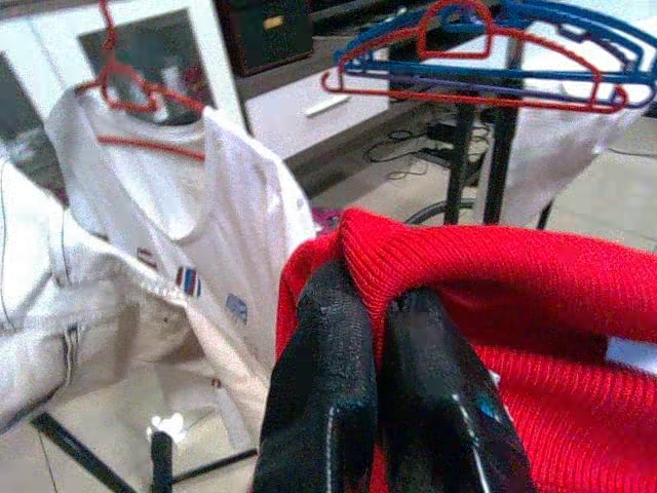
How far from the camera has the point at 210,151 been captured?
35.1 centimetres

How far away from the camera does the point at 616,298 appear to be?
0.237ft

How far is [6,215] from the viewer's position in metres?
0.28

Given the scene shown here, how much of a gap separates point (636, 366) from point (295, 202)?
0.27m

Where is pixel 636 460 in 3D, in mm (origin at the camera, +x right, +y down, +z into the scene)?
(61, 43, 84)

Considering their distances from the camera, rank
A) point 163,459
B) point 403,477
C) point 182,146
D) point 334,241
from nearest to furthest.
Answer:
1. point 403,477
2. point 334,241
3. point 182,146
4. point 163,459

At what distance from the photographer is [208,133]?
343 millimetres

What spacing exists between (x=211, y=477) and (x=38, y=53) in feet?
2.67

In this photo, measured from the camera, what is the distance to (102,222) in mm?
544

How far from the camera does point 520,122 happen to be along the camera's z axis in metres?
0.50

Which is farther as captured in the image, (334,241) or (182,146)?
(182,146)

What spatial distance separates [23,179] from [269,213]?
174mm

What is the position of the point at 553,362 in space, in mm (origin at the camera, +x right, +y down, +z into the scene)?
(46, 24, 86)

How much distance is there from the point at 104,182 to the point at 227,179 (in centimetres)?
22.3

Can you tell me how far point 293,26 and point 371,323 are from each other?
1.13m

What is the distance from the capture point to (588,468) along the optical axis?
8.4 cm

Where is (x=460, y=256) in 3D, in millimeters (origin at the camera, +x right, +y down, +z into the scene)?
(23, 2, 75)

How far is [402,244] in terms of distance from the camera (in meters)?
0.08

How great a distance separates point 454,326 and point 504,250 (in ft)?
0.06

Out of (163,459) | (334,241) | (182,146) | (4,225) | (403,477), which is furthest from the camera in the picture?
(163,459)

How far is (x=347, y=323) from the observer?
0.216 ft

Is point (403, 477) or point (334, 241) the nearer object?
point (403, 477)
